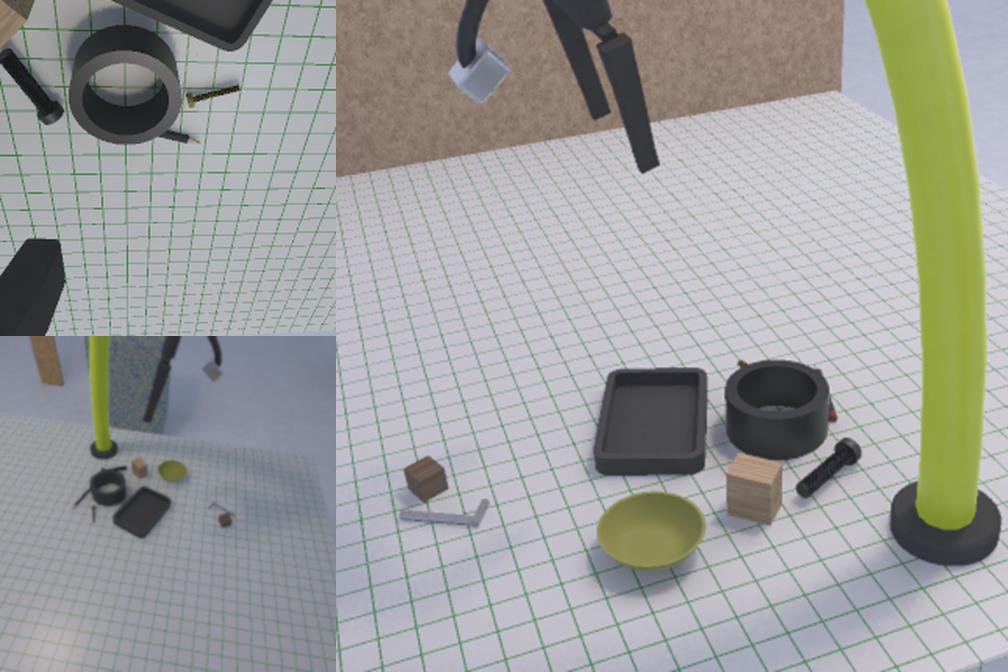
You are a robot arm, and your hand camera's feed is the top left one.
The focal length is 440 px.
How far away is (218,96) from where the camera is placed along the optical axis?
0.441m

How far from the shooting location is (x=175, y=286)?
2.246ft

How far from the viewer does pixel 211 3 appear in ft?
1.254

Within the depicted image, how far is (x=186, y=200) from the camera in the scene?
1.822 feet

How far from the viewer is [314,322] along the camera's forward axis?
799 mm

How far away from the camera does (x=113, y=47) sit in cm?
36.3

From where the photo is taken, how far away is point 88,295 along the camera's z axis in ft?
2.242

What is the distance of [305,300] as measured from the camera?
2.442 ft
